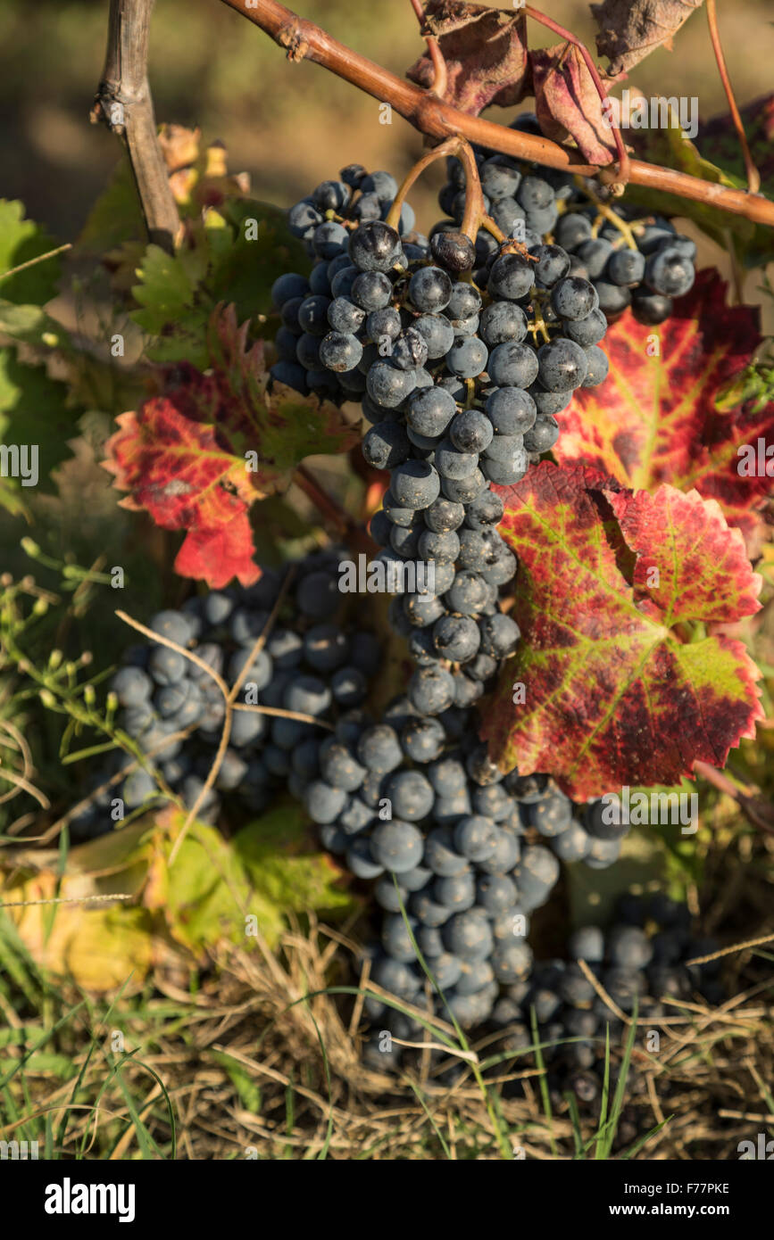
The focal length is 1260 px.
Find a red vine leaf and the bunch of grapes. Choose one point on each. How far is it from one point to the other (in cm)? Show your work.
Red vine leaf: pixel (620, 635), depth ≈ 45.7 cm
Bunch of grapes: pixel (439, 398), depth ≈ 39.5 cm
Gap across the image ≈ 10.2 cm
Depth gap = 45.7 - 39.5 = 6.2 cm
Straight-line distance = √(gap across the image² + depth gap²) = √(10.2² + 6.2²) = 11.9 cm
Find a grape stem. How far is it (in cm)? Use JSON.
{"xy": [470, 185], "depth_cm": 41.0}
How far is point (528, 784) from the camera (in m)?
0.490
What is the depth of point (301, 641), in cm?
55.4
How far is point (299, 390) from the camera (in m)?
0.452
